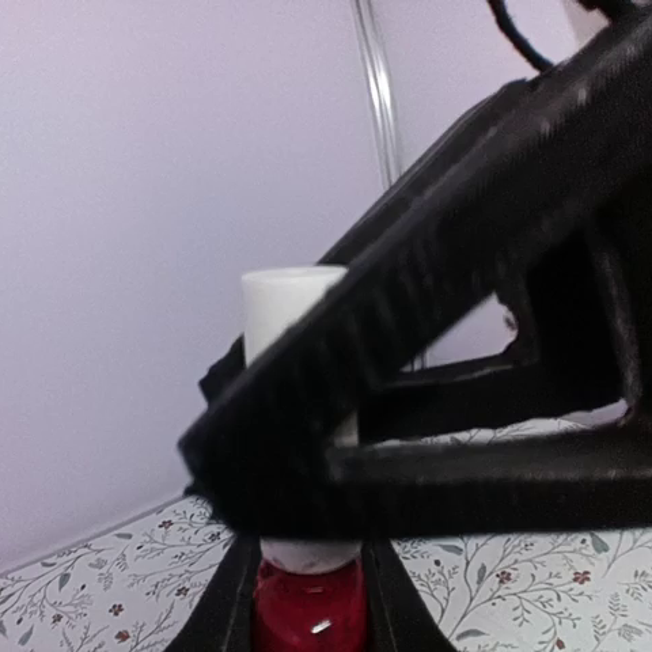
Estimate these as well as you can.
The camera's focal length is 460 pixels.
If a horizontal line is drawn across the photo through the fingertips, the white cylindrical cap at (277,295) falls above it.
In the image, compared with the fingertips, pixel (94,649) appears lower.
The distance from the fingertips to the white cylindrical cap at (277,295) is 6.5 cm.
